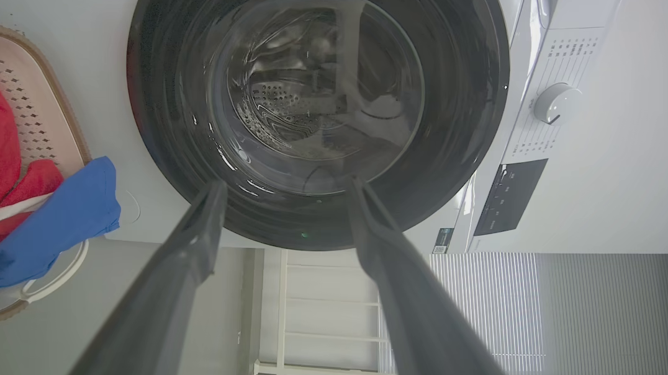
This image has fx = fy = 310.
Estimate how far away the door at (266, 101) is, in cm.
40.7
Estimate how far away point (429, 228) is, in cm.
53.9
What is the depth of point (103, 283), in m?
0.681
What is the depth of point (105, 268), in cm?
68.8
